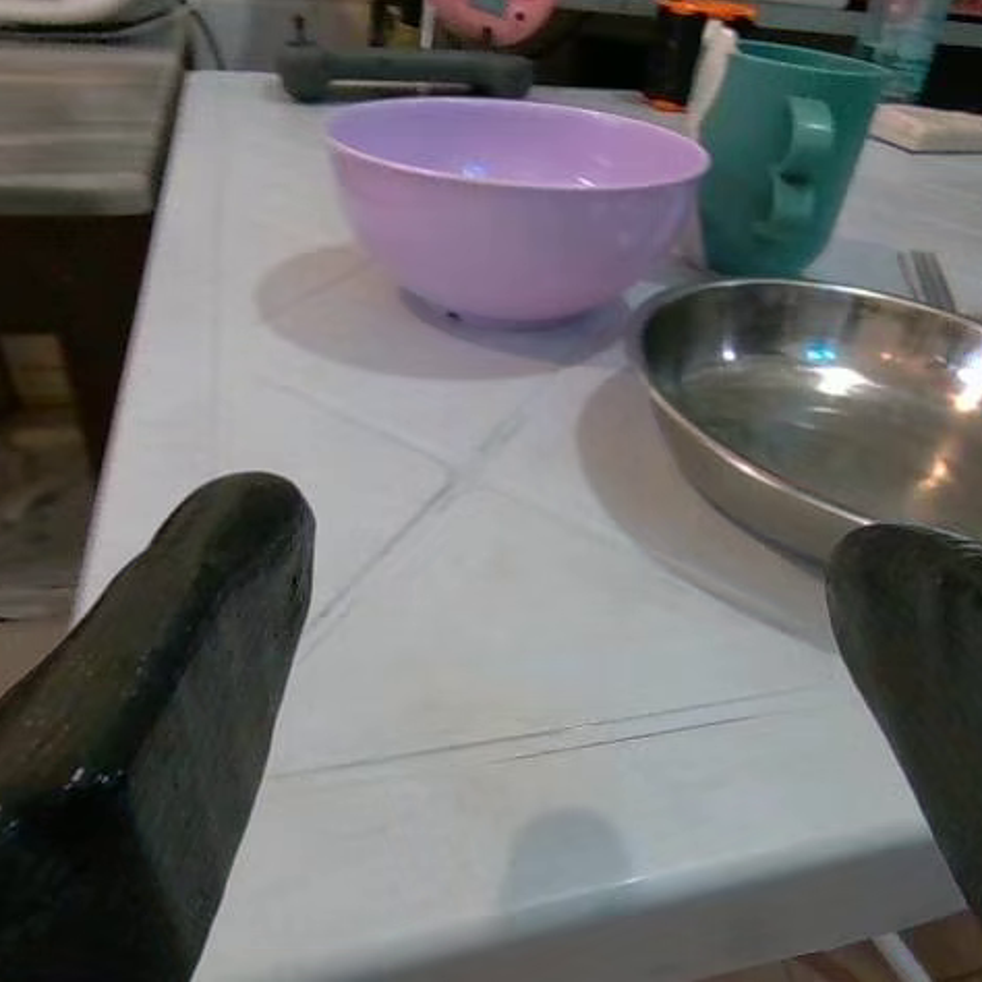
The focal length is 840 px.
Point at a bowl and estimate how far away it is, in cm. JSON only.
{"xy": [508, 214], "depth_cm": 26.1}
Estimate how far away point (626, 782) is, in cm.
16.0
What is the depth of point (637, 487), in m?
0.242
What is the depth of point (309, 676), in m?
0.173
